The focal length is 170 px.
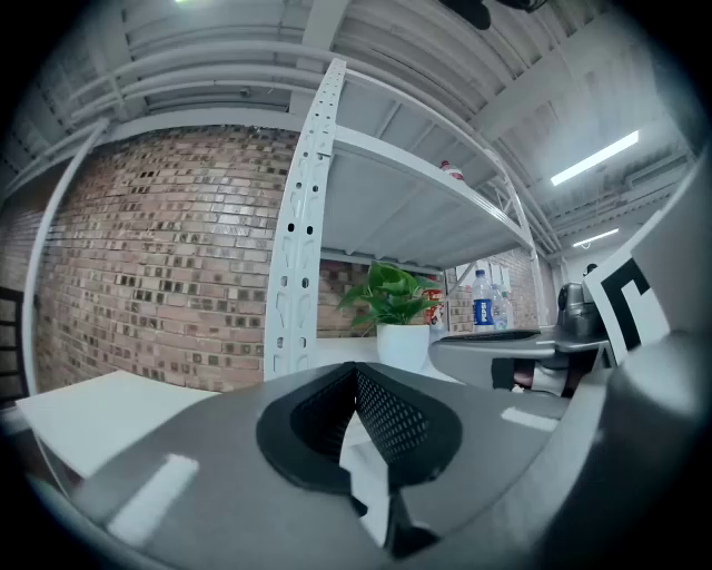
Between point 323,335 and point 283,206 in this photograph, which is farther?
point 323,335

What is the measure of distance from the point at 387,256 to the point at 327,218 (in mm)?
435

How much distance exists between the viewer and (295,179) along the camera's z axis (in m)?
0.18

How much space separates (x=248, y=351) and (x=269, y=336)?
2.208 feet

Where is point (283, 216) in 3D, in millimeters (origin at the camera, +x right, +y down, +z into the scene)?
(-81, -75, 171)

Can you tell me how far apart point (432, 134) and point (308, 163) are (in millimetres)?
726

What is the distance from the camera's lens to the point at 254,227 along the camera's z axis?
738 millimetres

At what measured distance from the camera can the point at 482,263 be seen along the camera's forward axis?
141.3 centimetres

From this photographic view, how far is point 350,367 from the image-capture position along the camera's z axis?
0.10 meters

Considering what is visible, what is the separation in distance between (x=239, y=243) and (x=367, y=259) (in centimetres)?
64.4

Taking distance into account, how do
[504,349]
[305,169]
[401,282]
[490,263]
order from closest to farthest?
[504,349], [305,169], [401,282], [490,263]

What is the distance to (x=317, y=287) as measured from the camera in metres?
0.17

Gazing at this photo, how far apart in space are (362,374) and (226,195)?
1.06m

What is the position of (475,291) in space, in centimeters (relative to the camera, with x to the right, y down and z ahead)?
(37.1, 2.4, 45.5)

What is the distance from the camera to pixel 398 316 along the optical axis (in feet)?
0.99

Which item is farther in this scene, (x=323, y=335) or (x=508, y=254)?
(x=508, y=254)

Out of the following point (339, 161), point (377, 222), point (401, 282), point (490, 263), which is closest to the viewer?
point (401, 282)

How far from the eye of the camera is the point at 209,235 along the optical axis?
64.7cm

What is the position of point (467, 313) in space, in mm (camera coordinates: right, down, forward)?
(907, 245, 1202)

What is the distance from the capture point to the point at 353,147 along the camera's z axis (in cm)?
23.7

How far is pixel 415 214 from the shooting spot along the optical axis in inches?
19.24

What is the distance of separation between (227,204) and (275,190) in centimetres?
26.6

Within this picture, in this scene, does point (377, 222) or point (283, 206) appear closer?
point (283, 206)
